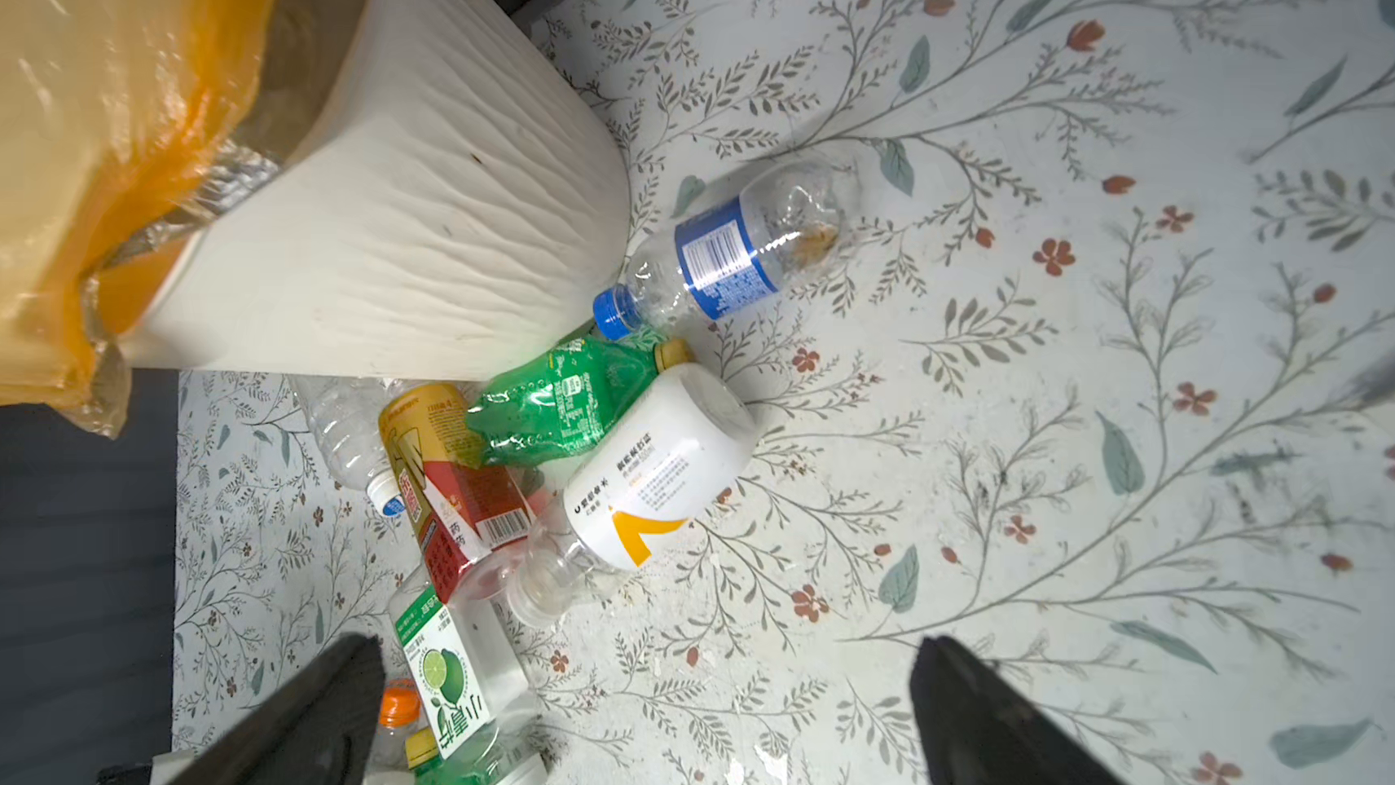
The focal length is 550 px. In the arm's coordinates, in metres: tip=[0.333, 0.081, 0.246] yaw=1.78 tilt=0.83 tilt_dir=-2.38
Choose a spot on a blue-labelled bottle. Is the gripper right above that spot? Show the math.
Blue-labelled bottle: at (728, 249)
Going straight down, the gripper lands at: (860, 537)
Gap right in the image ≈ -0.045 m
Gap up in the image ≈ 0.140 m
Image right, in the arm's axes = (cos(yaw), sin(yaw)) = (cos(1.78), sin(1.78)) = (-0.208, 0.978)
Image up, in the arm's axes = (-sin(yaw), cos(yaw)) = (-0.978, -0.208)
Move = gap right * image right + gap up * image up = -0.045 * (-0.208, 0.978) + 0.140 * (-0.978, -0.208) = (-0.128, -0.073) m
New position = tip + move = (0.333, 0.081) + (-0.128, -0.073) = (0.205, 0.008) m
Length of the move = sqrt((-0.128)^2 + (-0.073)^2) = 0.147 m
Lined up (within 0.02 m)? 0.147 >= 0.02, so no
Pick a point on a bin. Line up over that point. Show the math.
Bin: at (402, 215)
Going straight down, the gripper lands at: (860, 537)
Gap right in the image ≈ -0.145 m
Gap up in the image ≈ 0.132 m
Image right, in the arm's axes = (cos(yaw), sin(yaw)) = (cos(1.78), sin(1.78)) = (-0.208, 0.978)
Image up, in the arm's axes = (-sin(yaw), cos(yaw)) = (-0.978, -0.208)
Move = gap right * image right + gap up * image up = -0.145 * (-0.208, 0.978) + 0.132 * (-0.978, -0.208) = (-0.099, -0.169) m
New position = tip + move = (0.333, 0.081) + (-0.099, -0.169) = (0.234, -0.088) m
Length of the move = sqrt((-0.099)^2 + (-0.169)^2) = 0.196 m
Lined up to begin with (within 0.02 m)? 0.196 >= 0.02, so no
